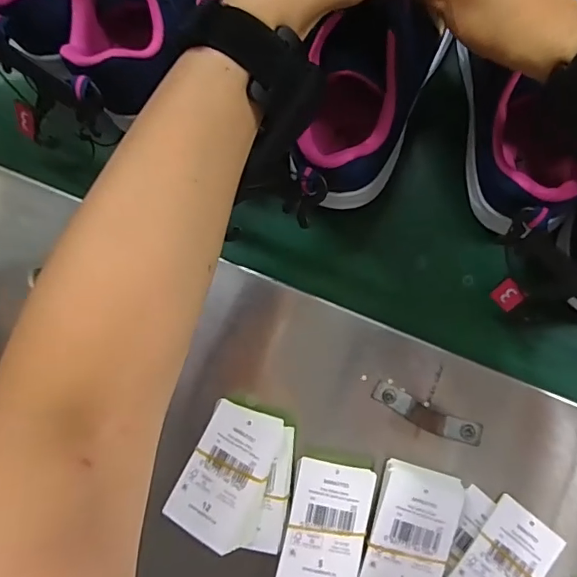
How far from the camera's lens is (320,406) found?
1.604 ft

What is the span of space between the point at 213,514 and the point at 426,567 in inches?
5.42

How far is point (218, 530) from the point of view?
307mm

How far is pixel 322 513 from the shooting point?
0.309 meters

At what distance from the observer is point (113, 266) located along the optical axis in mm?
186

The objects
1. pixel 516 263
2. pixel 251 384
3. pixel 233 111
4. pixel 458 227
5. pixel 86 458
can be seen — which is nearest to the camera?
pixel 86 458

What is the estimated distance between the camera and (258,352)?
46.4 cm

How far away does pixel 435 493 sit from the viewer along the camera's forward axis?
0.970 ft

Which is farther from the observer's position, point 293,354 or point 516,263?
point 293,354

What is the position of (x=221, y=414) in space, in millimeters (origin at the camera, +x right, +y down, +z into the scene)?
(-40, 81, 321)

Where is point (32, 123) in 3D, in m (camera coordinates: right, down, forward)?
(-0.181, -0.120, 0.366)

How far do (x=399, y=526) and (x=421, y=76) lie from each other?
0.309 meters

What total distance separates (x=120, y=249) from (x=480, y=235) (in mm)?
260

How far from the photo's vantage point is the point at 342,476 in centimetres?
31.1

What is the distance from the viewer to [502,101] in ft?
0.926

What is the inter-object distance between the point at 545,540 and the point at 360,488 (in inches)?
5.02

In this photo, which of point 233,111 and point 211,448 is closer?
point 233,111

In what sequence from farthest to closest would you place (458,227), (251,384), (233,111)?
(251,384), (458,227), (233,111)

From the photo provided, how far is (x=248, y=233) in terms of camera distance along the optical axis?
0.367 meters

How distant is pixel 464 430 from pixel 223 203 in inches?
8.75

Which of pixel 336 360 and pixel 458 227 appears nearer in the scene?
pixel 458 227

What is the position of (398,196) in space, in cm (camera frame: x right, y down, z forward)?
(8.8, -7.3, 35.9)
